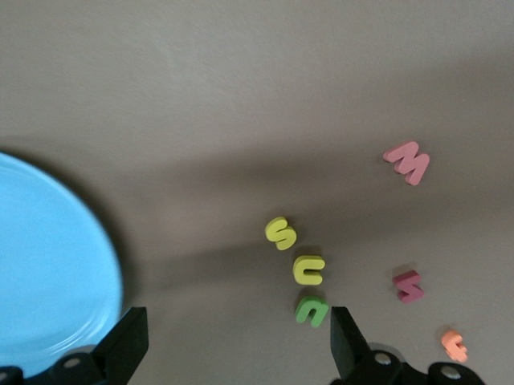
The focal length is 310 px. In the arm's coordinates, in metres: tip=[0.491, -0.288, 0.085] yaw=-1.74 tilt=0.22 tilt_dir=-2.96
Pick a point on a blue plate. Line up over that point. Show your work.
Blue plate: pixel (61, 289)
Spot straight below the gripper: (237, 242)
Gap right in the picture ≈ -0.137 m
Gap up in the picture ≈ -0.028 m
Picture right, in the arm's axes = (cos(yaw), sin(yaw)) = (cos(-1.74), sin(-1.74)) = (-0.168, -0.986)
Picture up, in the arm's axes = (-sin(yaw), cos(yaw)) = (0.986, -0.168)
Move = gap right * picture right + gap up * picture up = -0.137 * (-0.168, -0.986) + (-0.028) * (0.986, -0.168) = (-0.005, 0.140) m
New position = tip + move = (0.491, -0.288) + (-0.005, 0.140) = (0.486, -0.148) m
Length of the move = sqrt((-0.005)^2 + 0.140^2) = 0.140 m
Lined up before the move (within 0.02 m)? 0.140 >= 0.02, so no
